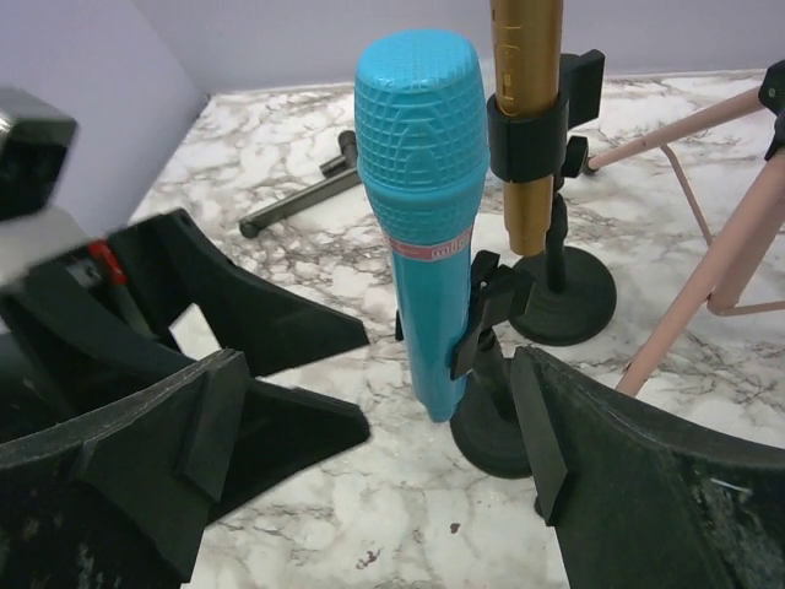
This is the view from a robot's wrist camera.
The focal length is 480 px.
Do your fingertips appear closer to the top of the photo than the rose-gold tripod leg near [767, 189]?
No.
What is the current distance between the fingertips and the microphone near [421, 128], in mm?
Measured from the fingertips, the microphone near [421, 128] is 70mm away.
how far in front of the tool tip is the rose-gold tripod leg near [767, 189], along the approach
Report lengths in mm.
Along where the gripper points, the separation between its tips and the rose-gold tripod leg near [767, 189] is 113mm.
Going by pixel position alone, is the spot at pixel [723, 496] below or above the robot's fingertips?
The spot at pixel [723, 496] appears below the robot's fingertips in the photo.
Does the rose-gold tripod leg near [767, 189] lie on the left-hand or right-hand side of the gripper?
In this image, the rose-gold tripod leg near [767, 189] sits on the gripper's right.
